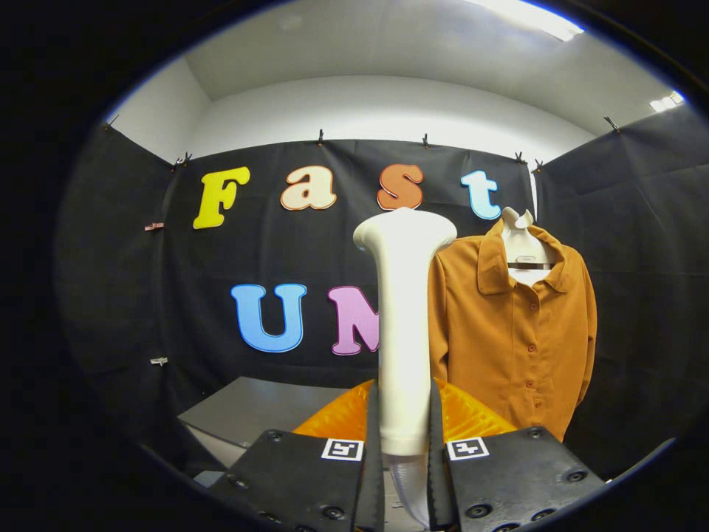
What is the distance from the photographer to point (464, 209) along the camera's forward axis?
3.252 feet

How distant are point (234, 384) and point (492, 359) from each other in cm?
65.3

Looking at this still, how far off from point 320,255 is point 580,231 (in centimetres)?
113.9

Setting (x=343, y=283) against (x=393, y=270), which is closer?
(x=393, y=270)

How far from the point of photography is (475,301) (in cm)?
38.4

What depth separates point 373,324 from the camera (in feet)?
2.979

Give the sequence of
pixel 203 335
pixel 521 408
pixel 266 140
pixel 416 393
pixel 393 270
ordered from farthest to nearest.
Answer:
pixel 266 140 > pixel 203 335 > pixel 521 408 > pixel 393 270 > pixel 416 393

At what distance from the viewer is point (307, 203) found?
0.956 metres

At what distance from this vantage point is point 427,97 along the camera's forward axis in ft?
3.587

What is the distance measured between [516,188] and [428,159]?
523 millimetres

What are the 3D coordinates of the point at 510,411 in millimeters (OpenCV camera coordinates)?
(284, 329, 311)

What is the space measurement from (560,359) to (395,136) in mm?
1237

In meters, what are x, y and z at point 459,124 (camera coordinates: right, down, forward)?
(0.546, -0.957, 1.073)

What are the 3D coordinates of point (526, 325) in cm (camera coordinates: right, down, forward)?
(31.3, 12.7, 35.3)

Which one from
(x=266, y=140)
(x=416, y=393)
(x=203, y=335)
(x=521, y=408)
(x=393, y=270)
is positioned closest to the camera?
(x=416, y=393)

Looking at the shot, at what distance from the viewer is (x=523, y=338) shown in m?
0.349

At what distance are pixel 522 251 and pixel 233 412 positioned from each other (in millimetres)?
743

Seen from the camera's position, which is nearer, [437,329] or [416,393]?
[416,393]

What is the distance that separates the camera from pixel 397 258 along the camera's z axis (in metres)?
0.151

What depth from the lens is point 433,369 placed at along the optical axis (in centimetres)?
36.5

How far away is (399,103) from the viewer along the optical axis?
1083mm

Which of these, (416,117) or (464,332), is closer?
(464,332)

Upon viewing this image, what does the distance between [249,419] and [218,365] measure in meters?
0.620
